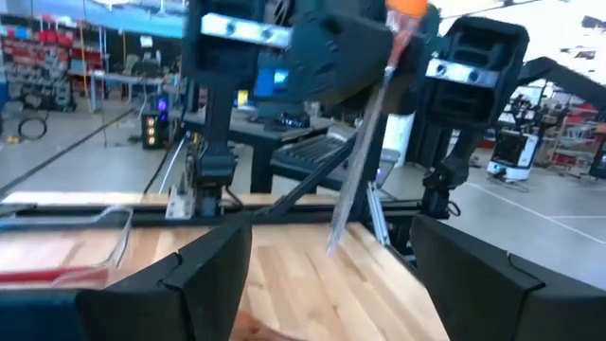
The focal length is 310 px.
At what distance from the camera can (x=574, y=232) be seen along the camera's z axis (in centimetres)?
322.0

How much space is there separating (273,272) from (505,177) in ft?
17.196

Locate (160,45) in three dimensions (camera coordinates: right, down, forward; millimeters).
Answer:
(-2102, -1842, 4402)

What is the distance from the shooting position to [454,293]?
0.082 meters

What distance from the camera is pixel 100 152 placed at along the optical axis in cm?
366.9

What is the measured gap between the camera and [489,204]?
3726 millimetres

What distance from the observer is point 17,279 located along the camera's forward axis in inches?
14.48

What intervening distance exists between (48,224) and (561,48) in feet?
19.201

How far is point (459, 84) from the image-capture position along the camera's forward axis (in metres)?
0.186

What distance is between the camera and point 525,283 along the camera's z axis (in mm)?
61

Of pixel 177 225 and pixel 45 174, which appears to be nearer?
pixel 177 225

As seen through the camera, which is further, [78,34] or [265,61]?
[78,34]

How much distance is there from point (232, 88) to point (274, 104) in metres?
0.991

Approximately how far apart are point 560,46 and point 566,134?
146.7cm

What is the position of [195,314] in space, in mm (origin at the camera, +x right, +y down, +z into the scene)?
(-23, 30, 64)

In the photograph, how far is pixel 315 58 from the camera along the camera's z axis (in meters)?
0.153

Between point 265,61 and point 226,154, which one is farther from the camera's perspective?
point 226,154

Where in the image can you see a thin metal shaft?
(365,142)
